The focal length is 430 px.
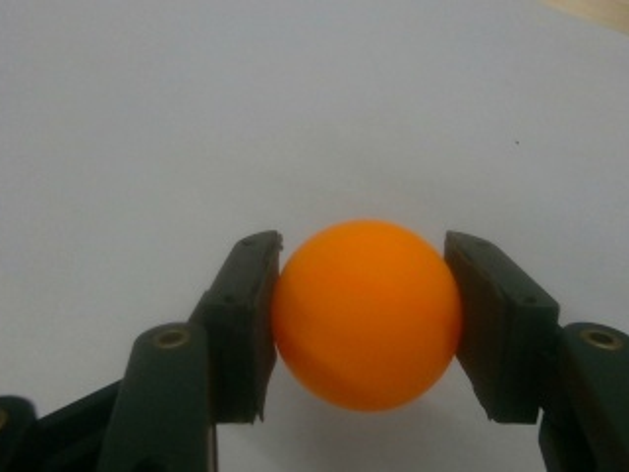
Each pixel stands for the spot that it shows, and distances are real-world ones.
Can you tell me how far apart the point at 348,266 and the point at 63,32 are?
0.804 feet

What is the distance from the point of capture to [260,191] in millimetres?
180

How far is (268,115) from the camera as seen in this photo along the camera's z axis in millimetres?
203

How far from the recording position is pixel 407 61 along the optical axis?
0.224 meters

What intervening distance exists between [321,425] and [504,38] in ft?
0.731

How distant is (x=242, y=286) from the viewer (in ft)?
0.252

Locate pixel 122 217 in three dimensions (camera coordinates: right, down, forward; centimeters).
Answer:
(-7.7, -0.8, 17.4)

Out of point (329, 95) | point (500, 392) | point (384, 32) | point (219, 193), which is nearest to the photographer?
point (500, 392)

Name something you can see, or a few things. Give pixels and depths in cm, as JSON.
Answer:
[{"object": "orange ball", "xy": [364, 313], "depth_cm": 7.5}]

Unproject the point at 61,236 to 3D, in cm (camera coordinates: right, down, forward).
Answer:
(-9.9, 0.0, 16.9)

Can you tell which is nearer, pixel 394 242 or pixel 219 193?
pixel 394 242

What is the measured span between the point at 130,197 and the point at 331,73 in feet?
0.379

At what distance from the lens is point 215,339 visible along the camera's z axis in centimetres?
7.0

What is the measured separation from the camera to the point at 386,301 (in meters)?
0.075

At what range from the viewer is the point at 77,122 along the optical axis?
0.201 m

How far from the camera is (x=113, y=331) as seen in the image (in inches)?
5.88

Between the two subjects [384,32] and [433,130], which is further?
[384,32]

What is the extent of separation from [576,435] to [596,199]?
150 millimetres
